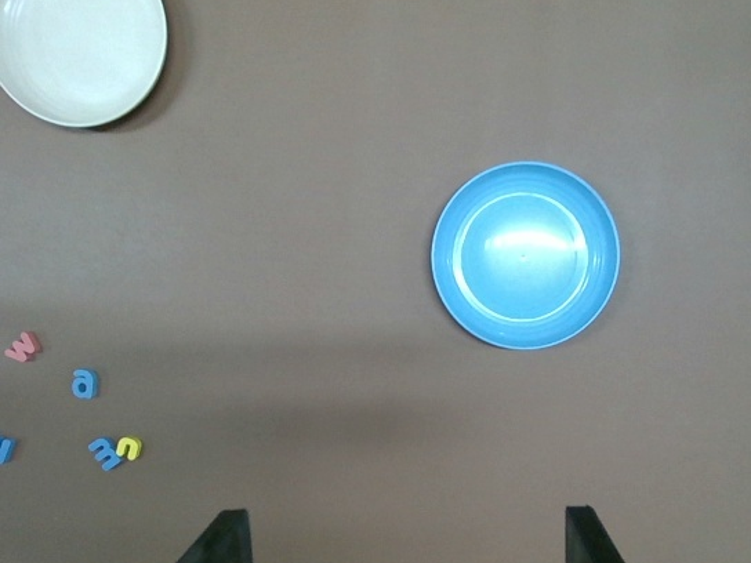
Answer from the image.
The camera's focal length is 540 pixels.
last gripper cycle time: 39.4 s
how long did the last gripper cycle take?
The last gripper cycle took 39.4 s.
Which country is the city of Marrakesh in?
Marrakesh is in Morocco.
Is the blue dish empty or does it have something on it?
It's empty
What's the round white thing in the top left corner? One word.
Plate
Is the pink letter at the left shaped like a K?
No, the pink letter is a w.
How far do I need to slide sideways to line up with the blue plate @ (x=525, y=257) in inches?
right by 4.0
